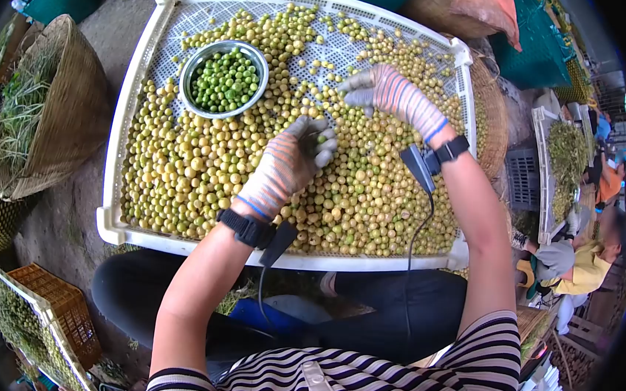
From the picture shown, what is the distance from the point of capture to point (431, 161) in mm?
275

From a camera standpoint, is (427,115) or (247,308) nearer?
(427,115)

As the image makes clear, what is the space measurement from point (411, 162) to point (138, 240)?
1.536 ft

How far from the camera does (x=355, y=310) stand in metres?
0.797

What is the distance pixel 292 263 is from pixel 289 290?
348 mm

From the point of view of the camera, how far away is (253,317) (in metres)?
0.483

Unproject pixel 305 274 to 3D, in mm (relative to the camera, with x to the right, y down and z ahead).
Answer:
(-22, 257, 707)

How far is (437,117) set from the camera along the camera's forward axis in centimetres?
26.0

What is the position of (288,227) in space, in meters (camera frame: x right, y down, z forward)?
(-0.035, 0.045, 0.318)

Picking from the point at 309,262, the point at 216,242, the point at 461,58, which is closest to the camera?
the point at 216,242

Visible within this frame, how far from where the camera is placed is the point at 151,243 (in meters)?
0.322

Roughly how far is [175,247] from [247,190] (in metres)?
0.191

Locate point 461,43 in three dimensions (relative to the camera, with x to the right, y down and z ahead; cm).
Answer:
(41.7, -41.1, 41.8)

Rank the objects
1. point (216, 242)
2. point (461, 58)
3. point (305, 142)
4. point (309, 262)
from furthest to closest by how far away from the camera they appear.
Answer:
point (461, 58)
point (309, 262)
point (305, 142)
point (216, 242)

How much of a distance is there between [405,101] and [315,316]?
0.524 m

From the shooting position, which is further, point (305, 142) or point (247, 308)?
point (247, 308)

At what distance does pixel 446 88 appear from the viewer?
478mm

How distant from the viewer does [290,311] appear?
0.516 metres

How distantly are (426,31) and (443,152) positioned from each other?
1.366 ft

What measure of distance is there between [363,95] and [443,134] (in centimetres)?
12.7

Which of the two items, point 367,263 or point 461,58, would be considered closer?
point 367,263

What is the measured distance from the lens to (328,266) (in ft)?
1.301

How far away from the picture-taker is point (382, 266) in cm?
40.9
